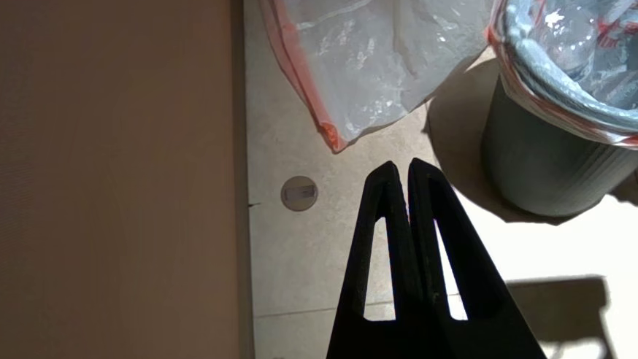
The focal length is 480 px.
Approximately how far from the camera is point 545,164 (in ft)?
1.87

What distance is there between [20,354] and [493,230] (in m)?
0.64

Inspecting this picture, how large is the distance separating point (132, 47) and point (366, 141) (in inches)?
18.52

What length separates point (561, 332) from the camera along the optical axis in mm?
654

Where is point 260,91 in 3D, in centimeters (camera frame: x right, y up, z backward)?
(-10.4, 16.0, -89.2)

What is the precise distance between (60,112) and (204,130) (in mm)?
307

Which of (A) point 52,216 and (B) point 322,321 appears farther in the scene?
(B) point 322,321

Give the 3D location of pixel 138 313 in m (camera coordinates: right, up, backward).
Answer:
(-0.135, -0.101, -0.367)

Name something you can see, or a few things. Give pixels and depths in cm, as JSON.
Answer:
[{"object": "bin", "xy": [536, 176], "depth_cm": 61.3}]

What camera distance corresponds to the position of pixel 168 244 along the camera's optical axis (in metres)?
0.45

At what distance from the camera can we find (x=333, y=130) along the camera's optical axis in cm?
81.4

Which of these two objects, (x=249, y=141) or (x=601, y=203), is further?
(x=249, y=141)

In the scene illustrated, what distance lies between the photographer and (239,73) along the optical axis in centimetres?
87.2

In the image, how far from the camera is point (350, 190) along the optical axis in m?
0.79

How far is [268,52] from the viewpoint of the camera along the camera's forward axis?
0.93 m

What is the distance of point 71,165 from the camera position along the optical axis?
1.003 feet

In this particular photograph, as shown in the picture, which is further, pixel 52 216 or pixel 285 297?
pixel 285 297

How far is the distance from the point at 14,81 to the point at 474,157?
668 mm
